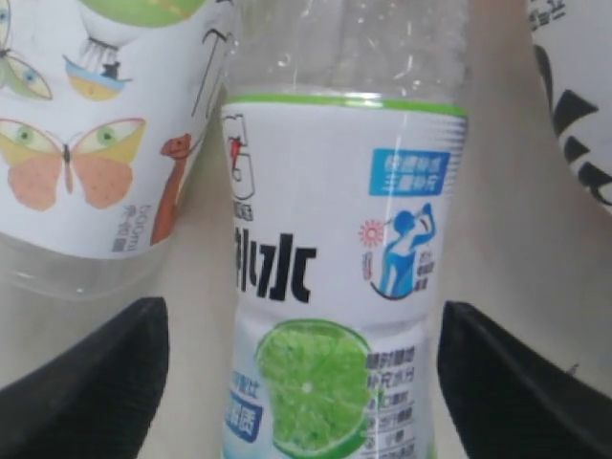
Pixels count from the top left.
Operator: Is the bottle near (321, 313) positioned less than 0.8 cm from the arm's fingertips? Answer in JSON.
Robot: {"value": false}
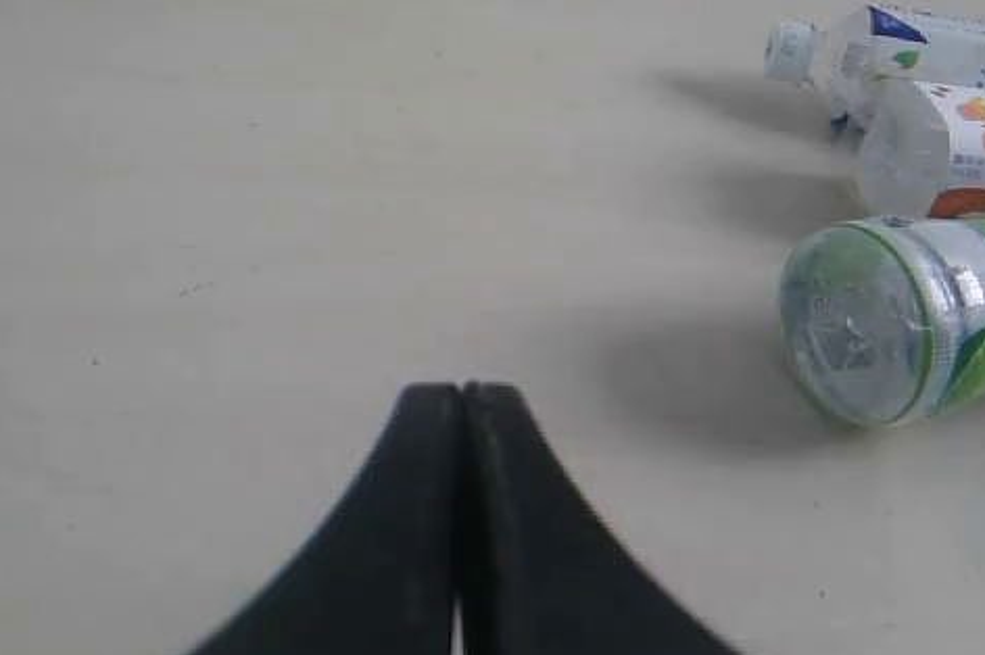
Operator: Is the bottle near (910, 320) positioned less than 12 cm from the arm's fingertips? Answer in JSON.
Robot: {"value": false}
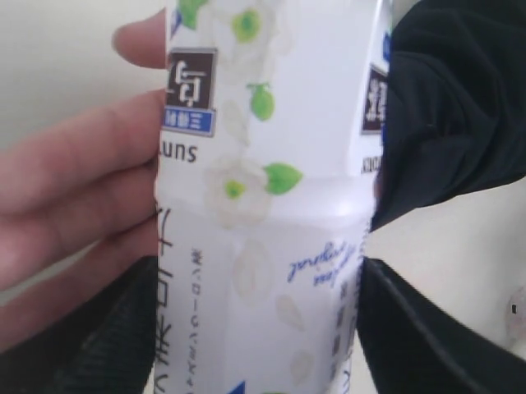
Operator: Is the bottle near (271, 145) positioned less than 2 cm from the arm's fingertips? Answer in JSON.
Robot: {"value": false}
